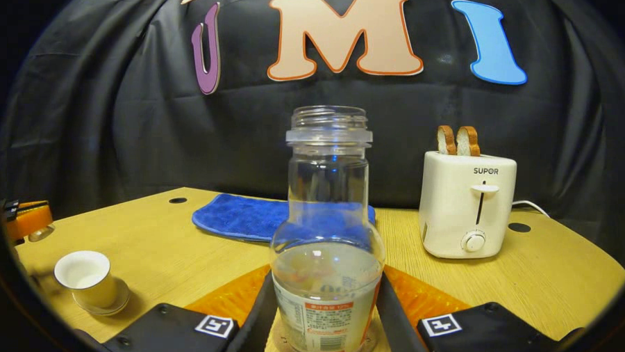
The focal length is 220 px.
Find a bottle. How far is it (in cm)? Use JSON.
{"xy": [328, 254], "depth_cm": 9.1}
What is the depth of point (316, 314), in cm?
8.7
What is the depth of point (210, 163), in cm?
64.6
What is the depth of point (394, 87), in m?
0.449
